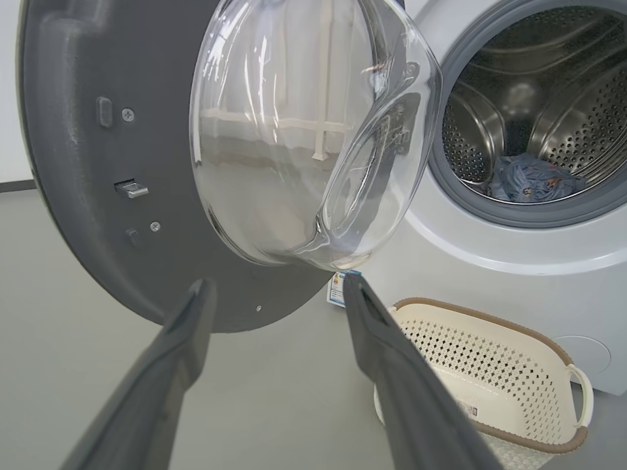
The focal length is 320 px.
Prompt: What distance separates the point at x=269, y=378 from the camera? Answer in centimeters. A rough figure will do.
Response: around 57 centimeters

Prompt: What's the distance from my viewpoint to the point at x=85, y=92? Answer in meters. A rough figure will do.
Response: around 0.15 meters

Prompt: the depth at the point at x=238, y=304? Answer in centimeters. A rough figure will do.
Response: around 31 centimeters

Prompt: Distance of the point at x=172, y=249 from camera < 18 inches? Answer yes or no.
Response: yes

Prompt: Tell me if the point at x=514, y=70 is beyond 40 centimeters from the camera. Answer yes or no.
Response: yes

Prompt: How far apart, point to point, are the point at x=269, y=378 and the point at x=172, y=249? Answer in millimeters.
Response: around 425 millimeters

